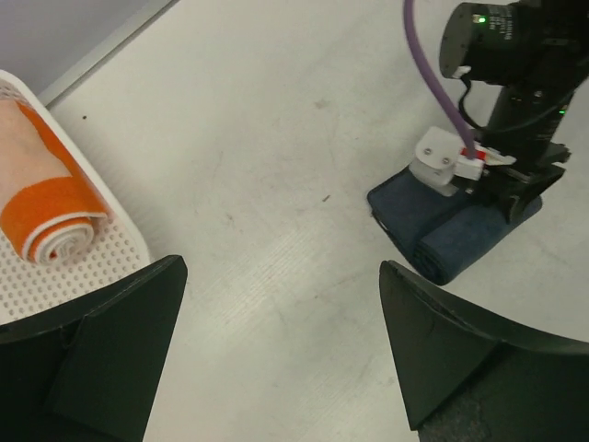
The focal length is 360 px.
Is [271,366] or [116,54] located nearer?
[271,366]

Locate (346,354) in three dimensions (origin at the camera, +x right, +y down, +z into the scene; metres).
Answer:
(0.064, 0.153, 0.429)

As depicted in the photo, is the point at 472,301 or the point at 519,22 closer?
the point at 519,22

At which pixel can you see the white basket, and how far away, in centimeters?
(115,241), 44.9 centimeters

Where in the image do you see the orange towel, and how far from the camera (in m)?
[46, 207], 0.374 m

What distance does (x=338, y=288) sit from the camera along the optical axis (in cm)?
44.2

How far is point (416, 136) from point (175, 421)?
46.0 centimetres

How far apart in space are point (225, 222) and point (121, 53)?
0.285 metres

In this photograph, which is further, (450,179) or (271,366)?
(271,366)

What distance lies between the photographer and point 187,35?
503mm

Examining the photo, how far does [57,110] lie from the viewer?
1.600ft

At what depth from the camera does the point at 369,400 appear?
42.0 centimetres

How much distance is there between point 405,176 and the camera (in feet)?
1.491

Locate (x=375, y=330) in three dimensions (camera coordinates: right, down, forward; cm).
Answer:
(10.0, 12.6, 43.3)

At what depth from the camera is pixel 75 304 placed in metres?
0.094

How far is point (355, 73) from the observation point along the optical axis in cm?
48.9

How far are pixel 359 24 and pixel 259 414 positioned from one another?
20.66 inches

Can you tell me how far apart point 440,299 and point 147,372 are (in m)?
0.092

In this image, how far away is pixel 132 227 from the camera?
1.214 ft
